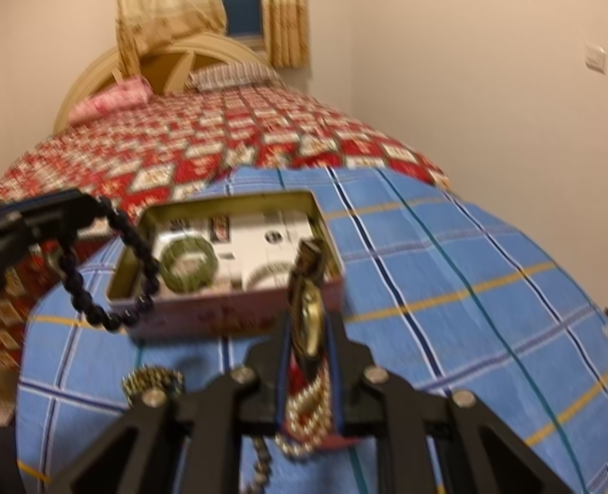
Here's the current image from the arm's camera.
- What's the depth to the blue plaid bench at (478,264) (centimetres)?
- 27.4 cm
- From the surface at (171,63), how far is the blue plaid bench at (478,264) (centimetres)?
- 232.0 cm
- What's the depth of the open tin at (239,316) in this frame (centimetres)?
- 21.6 cm
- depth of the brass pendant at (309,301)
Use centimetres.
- 10.9 cm
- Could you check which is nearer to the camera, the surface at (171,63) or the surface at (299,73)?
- The surface at (171,63)
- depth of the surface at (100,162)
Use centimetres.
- 63.6 cm
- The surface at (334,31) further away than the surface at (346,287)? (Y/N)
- Y
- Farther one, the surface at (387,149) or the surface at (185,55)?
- The surface at (185,55)
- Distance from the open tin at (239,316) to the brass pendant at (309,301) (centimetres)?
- 12.4 cm
